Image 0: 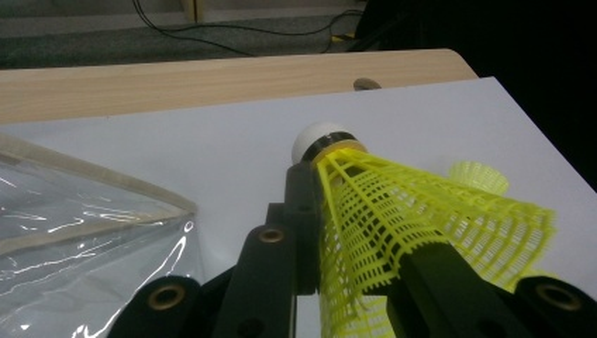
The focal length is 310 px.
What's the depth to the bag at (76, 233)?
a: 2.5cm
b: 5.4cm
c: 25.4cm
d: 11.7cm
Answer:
c
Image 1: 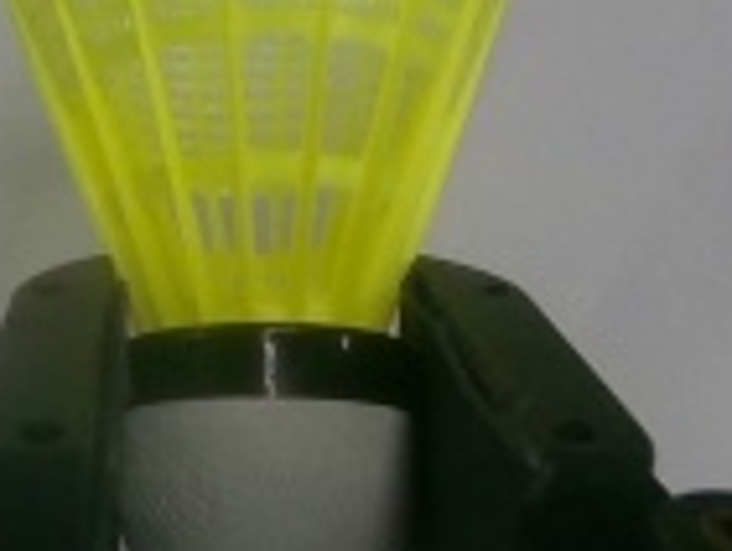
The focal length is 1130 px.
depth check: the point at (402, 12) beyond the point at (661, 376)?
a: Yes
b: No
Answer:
b
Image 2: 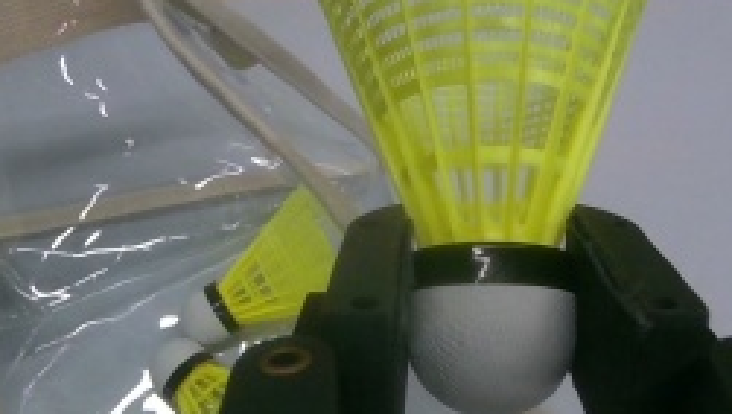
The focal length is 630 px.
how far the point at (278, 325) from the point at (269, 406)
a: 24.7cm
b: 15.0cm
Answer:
a
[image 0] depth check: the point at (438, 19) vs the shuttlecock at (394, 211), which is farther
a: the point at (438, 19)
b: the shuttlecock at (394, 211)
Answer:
a
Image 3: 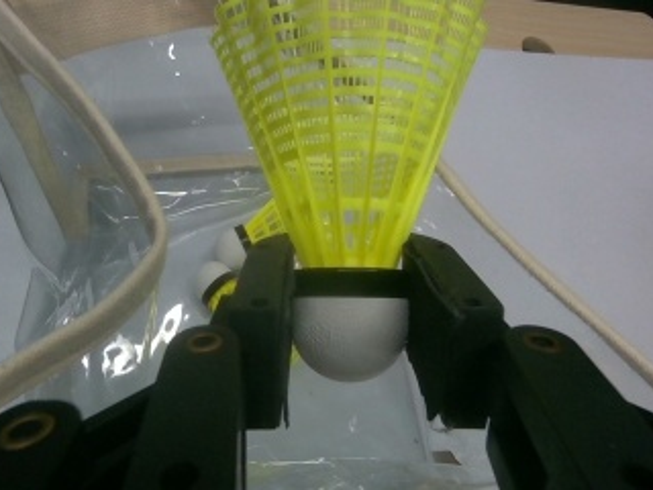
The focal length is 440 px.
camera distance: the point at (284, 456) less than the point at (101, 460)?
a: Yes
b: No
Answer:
b
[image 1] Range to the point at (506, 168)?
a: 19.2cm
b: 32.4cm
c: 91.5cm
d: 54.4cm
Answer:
a
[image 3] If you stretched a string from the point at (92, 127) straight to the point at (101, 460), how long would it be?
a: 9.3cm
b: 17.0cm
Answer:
a
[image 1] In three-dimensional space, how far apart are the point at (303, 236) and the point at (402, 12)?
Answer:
1.9cm.
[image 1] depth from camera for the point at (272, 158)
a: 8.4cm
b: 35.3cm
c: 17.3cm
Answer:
a
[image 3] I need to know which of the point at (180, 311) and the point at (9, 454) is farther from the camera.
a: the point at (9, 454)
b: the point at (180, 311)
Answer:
b
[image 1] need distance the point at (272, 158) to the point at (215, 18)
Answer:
1.1cm.
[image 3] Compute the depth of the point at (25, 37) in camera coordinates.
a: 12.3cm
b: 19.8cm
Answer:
a
